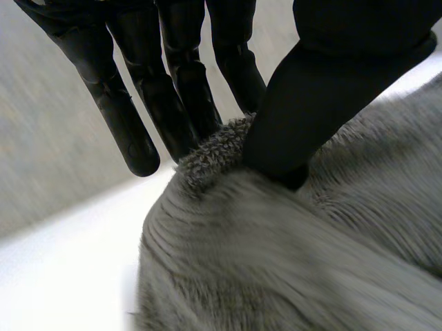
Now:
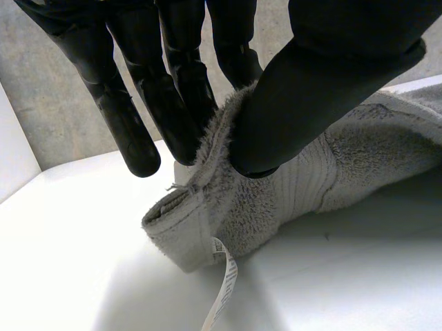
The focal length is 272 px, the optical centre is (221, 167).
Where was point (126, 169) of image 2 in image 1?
[2, 283]
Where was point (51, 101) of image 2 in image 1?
out of view
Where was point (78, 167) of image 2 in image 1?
out of view
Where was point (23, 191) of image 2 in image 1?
out of view
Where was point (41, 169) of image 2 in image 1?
out of view
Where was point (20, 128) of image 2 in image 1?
out of view
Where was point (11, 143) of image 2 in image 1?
out of view
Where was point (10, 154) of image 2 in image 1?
out of view
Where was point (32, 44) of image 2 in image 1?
out of view
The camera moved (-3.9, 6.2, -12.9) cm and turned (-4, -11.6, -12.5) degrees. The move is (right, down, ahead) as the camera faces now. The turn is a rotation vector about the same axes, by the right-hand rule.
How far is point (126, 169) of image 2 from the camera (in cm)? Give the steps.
In image 1: (2, 283)
Lens distortion: small
With the camera's turn undone = (2, 283) rotated by (4, 11.6, 12.5) degrees = (70, 211)
Parallax in x = 70 - 126 = -56 px
Pixels from centre = 70 - 221 = -151 px
Depth = (focal length * move right - pixels from centre * move ahead) / parallax = (272 * (-3.9) - (-151) * (-12.9)) / (-56) = (-1060.8 - 1947.9) / (-56) = -3008.7 / (-56) = 53.7 cm
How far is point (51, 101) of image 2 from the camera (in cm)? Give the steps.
In image 1: out of view, so can't triangulate
Depth ~ 59.9 cm
